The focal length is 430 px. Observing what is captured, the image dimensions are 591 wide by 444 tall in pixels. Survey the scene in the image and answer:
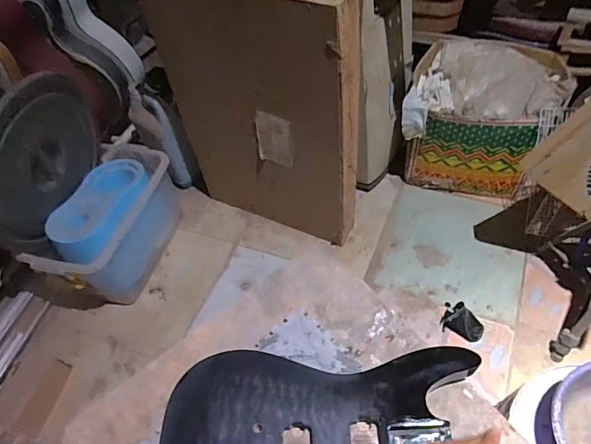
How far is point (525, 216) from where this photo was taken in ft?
3.88

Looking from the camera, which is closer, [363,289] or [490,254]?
[363,289]

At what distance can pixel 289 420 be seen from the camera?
535mm

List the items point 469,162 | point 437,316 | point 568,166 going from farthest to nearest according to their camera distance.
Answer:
point 469,162 > point 437,316 > point 568,166

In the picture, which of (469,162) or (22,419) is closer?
(22,419)

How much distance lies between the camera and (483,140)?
114.2 centimetres

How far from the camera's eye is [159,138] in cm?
127.5

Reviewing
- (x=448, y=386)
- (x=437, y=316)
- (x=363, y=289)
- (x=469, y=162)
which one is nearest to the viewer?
(x=448, y=386)

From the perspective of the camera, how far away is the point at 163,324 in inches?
45.60

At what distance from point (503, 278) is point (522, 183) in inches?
11.53

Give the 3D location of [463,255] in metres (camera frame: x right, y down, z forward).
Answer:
(0.478, 0.097, 1.202)

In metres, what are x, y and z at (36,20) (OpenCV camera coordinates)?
(-0.705, -0.545, 1.242)

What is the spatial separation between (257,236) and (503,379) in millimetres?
764

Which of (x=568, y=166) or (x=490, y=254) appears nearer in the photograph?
(x=568, y=166)

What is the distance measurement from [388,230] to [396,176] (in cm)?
22.9

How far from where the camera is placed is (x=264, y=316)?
0.70 m

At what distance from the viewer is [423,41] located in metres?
1.31

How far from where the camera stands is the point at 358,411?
0.53 m

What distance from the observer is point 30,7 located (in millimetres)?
1223

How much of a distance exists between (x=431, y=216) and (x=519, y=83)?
1.379ft

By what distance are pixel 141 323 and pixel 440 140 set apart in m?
0.96

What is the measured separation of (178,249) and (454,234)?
817mm

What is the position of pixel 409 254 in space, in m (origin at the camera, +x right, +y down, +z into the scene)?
(0.327, 0.094, 1.216)
